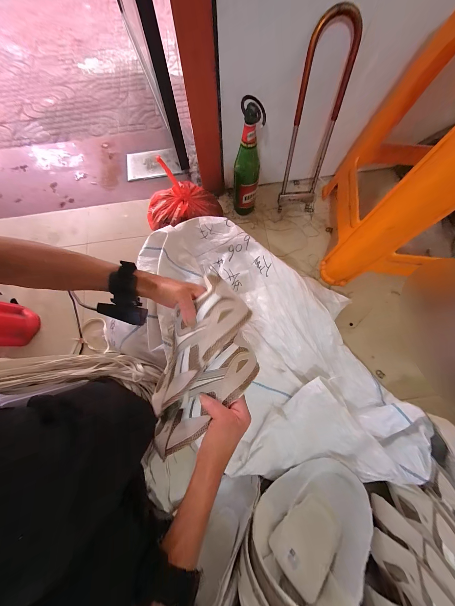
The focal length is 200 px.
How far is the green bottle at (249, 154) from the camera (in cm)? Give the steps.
Edge pixels: (254, 97), (242, 215)
Physical size ≈ 32.9 cm
Size in the image = √((254 - 242)² + (215 - 97)²) = 119 px
Depth = focal length × physical size / size in the image = 200 × 32.9 / 119 = 55.3 cm
